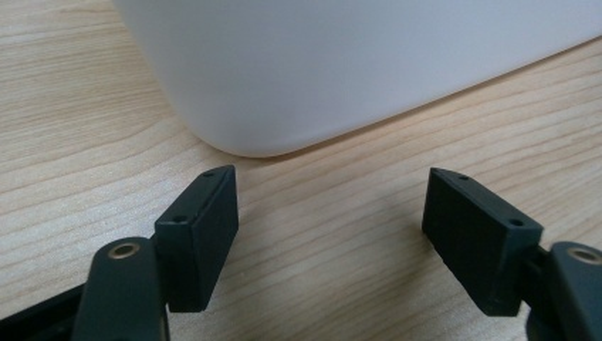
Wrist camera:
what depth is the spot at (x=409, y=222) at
The spot at (x=409, y=222) sits about 10.9 centimetres away.
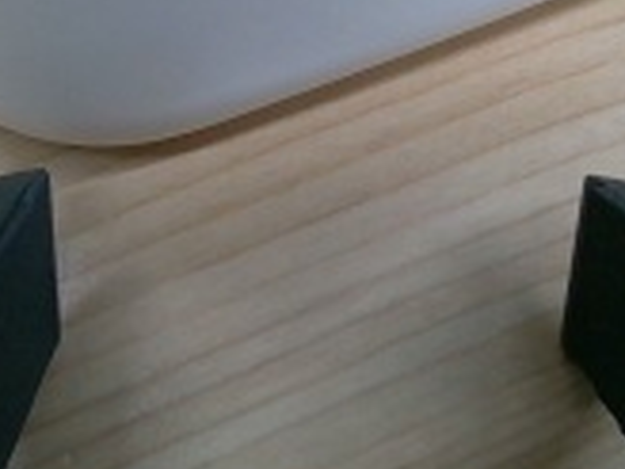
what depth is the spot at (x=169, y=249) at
The spot at (x=169, y=249) sits about 11.2 centimetres away.
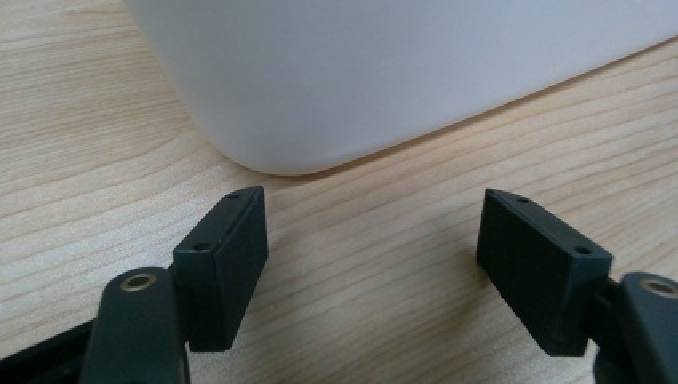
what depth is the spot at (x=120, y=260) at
The spot at (x=120, y=260) sits about 10.5 centimetres away.
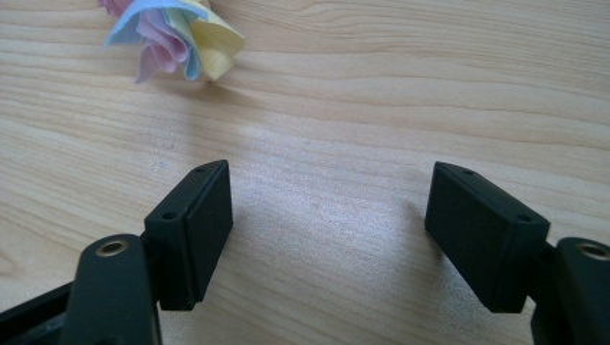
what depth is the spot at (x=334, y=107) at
The spot at (x=334, y=107) sits about 12.8 centimetres away.
